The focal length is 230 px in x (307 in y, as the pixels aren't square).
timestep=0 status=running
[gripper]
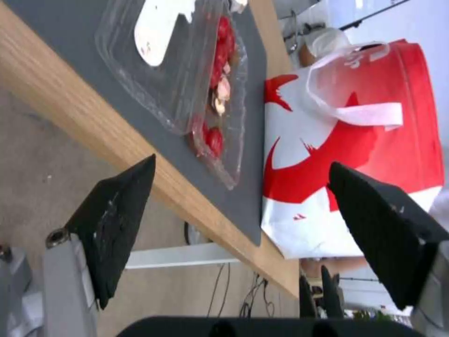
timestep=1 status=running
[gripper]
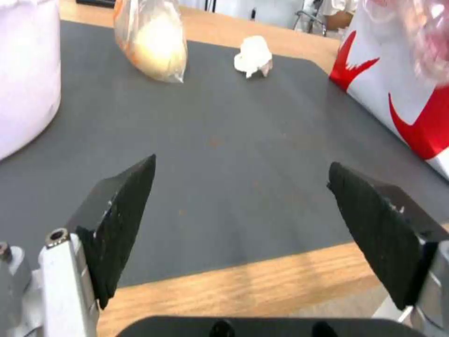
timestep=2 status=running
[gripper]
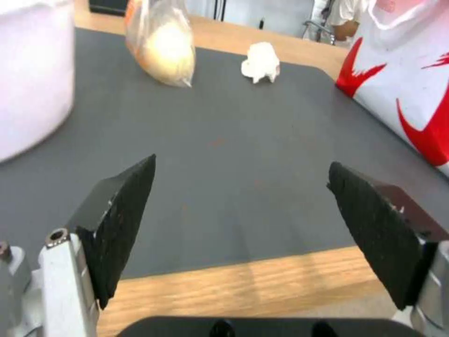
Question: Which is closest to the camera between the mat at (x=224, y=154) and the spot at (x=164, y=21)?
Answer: The mat at (x=224, y=154).

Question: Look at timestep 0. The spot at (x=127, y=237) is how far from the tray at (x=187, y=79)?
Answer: Approx. 203 mm.

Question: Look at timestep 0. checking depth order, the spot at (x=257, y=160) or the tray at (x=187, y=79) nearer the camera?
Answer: The tray at (x=187, y=79).

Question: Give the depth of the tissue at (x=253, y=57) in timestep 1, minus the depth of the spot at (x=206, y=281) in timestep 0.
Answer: -1255 mm.

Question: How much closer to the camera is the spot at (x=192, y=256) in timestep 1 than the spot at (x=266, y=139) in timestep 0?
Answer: 327 mm.

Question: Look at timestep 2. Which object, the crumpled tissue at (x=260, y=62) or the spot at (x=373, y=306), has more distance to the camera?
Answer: The crumpled tissue at (x=260, y=62).

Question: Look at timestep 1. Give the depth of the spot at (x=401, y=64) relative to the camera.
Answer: Approx. 338 mm.

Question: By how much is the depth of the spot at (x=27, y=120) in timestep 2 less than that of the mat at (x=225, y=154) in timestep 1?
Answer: 64 mm.

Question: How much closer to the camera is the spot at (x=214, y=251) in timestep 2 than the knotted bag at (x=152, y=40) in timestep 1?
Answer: 117 mm.

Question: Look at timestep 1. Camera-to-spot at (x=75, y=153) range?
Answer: Approx. 207 mm.

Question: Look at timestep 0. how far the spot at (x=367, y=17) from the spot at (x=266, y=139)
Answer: Approx. 3313 mm.

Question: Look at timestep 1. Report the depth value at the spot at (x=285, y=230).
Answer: Approx. 199 mm.

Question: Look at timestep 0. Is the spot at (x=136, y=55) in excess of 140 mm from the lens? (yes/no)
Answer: Yes.

